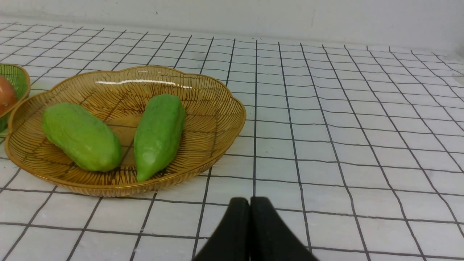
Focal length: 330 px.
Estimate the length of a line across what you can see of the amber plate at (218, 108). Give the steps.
True size ≈ 24.5 cm
Edges: (5, 146), (245, 118)
Apparent size = √((245 − 5)² + (146 − 118)²) = 242 px
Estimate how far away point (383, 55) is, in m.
0.711
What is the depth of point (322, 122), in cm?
46.4
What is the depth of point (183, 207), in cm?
31.4
